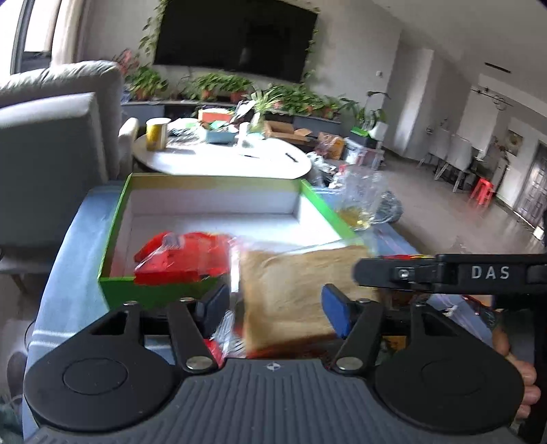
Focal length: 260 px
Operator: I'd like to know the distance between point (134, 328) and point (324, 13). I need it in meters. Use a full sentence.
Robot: From point (134, 328) to point (324, 13) it is 3.132m.
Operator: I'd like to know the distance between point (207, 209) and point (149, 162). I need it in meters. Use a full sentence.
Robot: From point (207, 209) to point (149, 162) it is 0.517m.
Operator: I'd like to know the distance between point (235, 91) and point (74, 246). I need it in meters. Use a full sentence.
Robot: From point (235, 91) to point (74, 246) it is 2.316m.
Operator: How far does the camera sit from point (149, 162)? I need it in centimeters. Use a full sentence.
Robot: Along the camera's viewing axis, point (149, 162) is 75.7cm out.
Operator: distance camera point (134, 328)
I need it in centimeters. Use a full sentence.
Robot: Point (134, 328) is at a depth of 7.1cm.
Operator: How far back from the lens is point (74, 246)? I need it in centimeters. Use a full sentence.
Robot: In this image, the depth of point (74, 246) is roughly 26.8cm.
